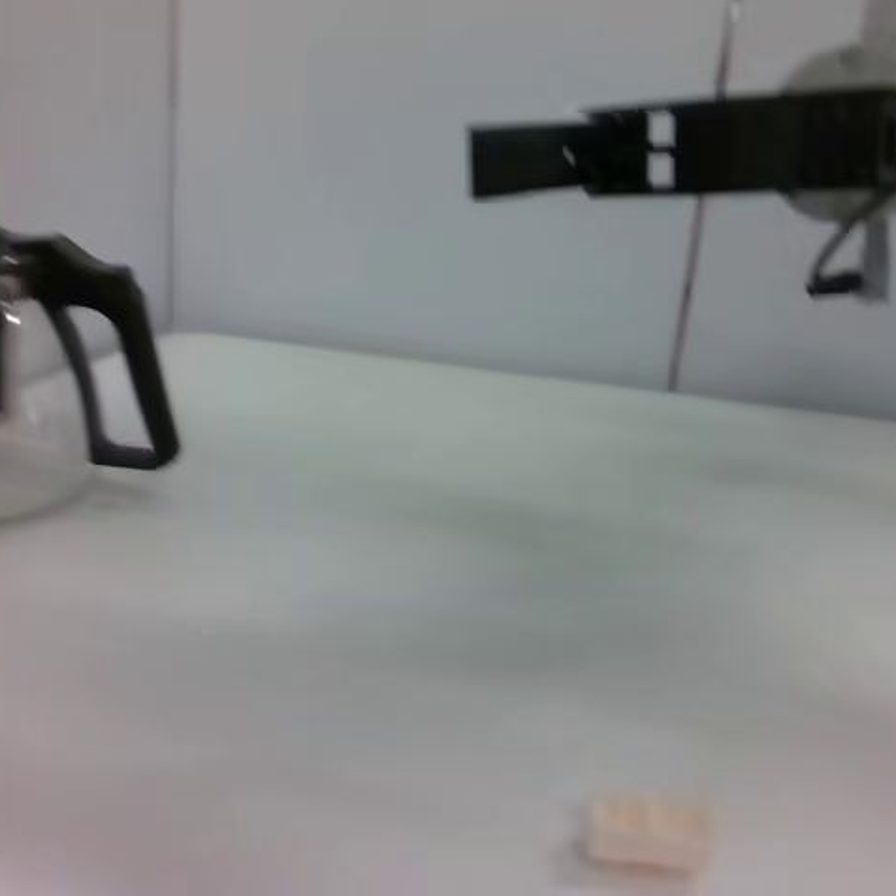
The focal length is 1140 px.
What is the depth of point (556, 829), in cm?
31.9
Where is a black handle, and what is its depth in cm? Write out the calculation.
Pixel: (70, 275)
Opposite edges: (67, 238), (150, 470)
Span in the image = sqrt((150 - 67)^2 + (470 - 238)^2) = 246 px
Actual span ≈ 10.7 cm
Distance from the camera = focal length * actual span / span in the image = 1140 * 10.7 / 246 = 49.6 cm
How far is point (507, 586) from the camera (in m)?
0.473
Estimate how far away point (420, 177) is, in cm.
82.1
